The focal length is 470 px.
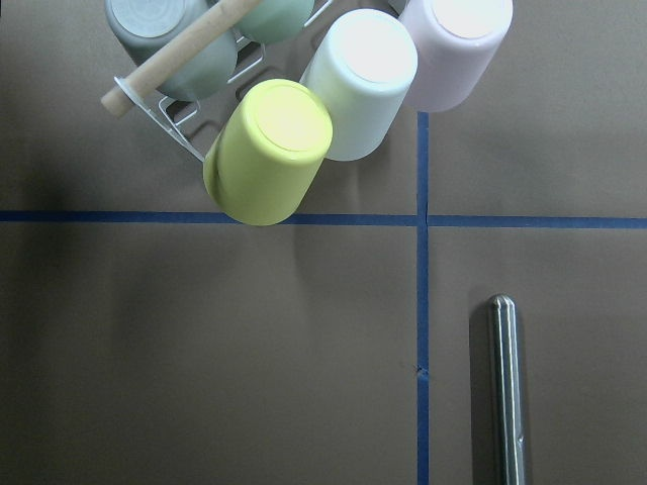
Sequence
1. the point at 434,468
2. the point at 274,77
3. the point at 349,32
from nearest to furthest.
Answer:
the point at 349,32, the point at 434,468, the point at 274,77

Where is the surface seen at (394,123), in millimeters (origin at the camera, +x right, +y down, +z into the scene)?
(64, -110, 424)

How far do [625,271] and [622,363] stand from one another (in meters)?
0.08

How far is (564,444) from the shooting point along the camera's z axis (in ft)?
1.32

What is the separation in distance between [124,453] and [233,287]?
171 mm

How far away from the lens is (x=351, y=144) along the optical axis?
1.052ft

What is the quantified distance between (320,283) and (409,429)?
0.485 ft

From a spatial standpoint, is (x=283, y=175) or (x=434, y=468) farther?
(x=434, y=468)

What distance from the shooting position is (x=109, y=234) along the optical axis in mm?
422

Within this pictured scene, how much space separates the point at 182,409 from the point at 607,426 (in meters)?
0.37

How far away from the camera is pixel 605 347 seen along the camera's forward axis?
0.41 metres

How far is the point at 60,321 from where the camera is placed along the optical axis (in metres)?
0.42

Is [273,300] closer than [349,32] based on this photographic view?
No

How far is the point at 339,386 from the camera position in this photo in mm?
410

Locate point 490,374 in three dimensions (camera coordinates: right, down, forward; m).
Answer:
(0.141, 0.109, 0.396)

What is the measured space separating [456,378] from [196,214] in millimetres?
271

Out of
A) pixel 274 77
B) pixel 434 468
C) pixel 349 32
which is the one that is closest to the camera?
pixel 349 32

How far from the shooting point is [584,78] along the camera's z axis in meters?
0.42

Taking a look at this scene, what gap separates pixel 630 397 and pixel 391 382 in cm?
20.7

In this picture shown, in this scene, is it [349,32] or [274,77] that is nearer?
[349,32]

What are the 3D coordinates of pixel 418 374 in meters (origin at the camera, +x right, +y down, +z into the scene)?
(0.082, 0.113, 0.410)

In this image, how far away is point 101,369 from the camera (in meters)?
0.41

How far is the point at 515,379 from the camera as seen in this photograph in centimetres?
39.1
